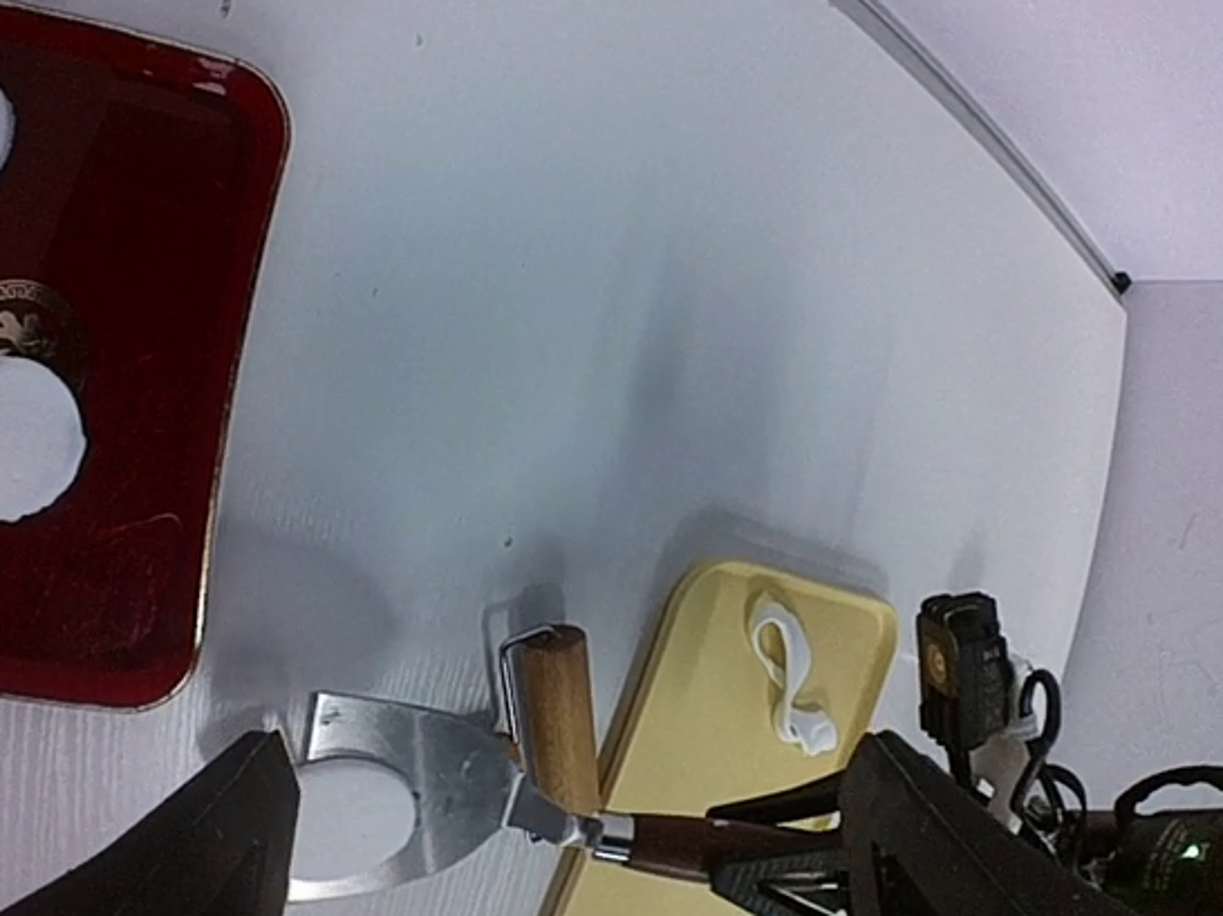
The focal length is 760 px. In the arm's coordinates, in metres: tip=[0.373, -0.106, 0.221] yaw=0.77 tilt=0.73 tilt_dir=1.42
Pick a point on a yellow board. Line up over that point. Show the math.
Yellow board: pixel (699, 746)
Going straight down, the gripper lands at: (249, 509)
Error right in the image: about 0.232 m
Error up in the image: about -0.163 m
Image right, in the arm's axes = (cos(yaw), sin(yaw)) = (cos(0.77), sin(0.77)) = (0.718, 0.696)
Image up, in the arm's axes = (-sin(yaw), cos(yaw)) = (-0.696, 0.718)
Move = error right * image right + error up * image up = 0.232 * (0.718, 0.696) + (-0.163) * (-0.696, 0.718) = (0.280, 0.044) m
New position = tip + move = (0.373, -0.106) + (0.280, 0.044) = (0.653, -0.062) m
Distance to move = sqrt(0.280^2 + 0.044^2) = 0.283 m
Lined up to begin with (within 0.02 m)? 0.283 >= 0.02, so no
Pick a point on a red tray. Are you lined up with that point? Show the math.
Red tray: pixel (122, 220)
Going straight down, the gripper lands at: (249, 509)
Error right in the image: about -0.049 m
Error up in the image: about 0.109 m
Image right, in the arm's axes = (cos(yaw), sin(yaw)) = (cos(0.77), sin(0.77)) = (0.718, 0.696)
Image up, in the arm's axes = (-sin(yaw), cos(yaw)) = (-0.696, 0.718)
Move = error right * image right + error up * image up = -0.049 * (0.718, 0.696) + 0.109 * (-0.696, 0.718) = (-0.111, 0.044) m
New position = tip + move = (0.373, -0.106) + (-0.111, 0.044) = (0.262, -0.062) m
Distance to move = sqrt((-0.111)^2 + 0.044^2) = 0.119 m
Lined up (within 0.02 m)? 0.119 >= 0.02, so no
